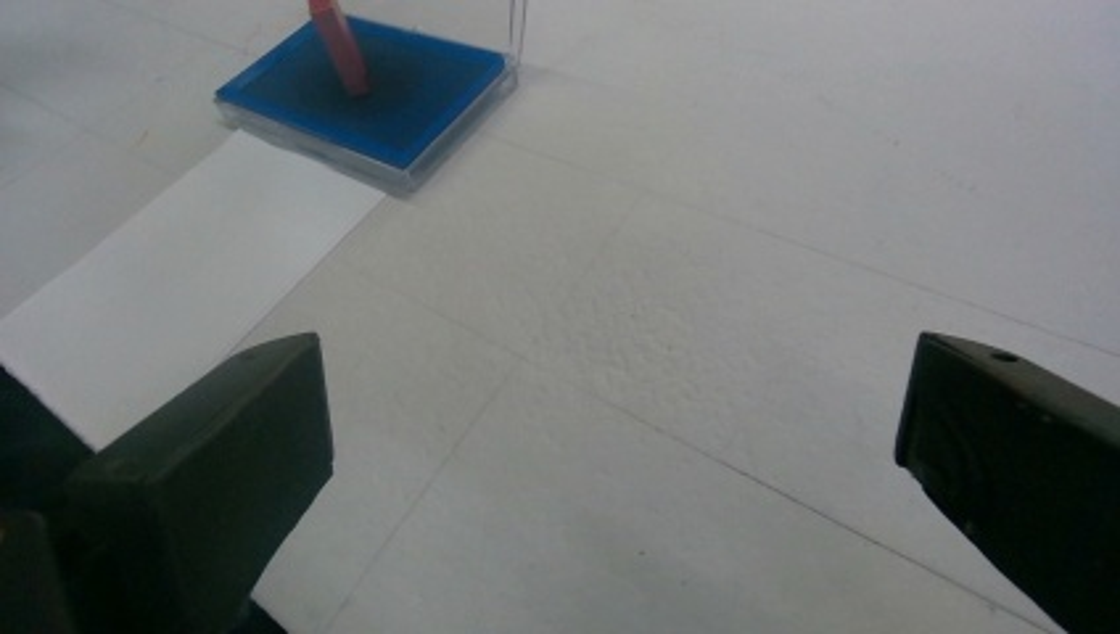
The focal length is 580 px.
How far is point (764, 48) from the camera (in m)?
0.289
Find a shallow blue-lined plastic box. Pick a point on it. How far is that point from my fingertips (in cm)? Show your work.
Where the fingertips would meet: at (604, 349), depth ≈ 11.2 cm
Shallow blue-lined plastic box: at (384, 136), depth ≈ 26.0 cm
Ahead = object depth - fingertip depth = 26.0 - 11.2 = 14.8 cm
Right of the fingertips ≈ -8.8 cm
Down from the fingertips ≈ -8.8 cm
Distance = √(ahead² + right² + down²) = √(14.8² + (-8.8)² + (-8.8)²) = 19.3 cm
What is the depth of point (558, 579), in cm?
16.5
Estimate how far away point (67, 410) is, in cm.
21.8
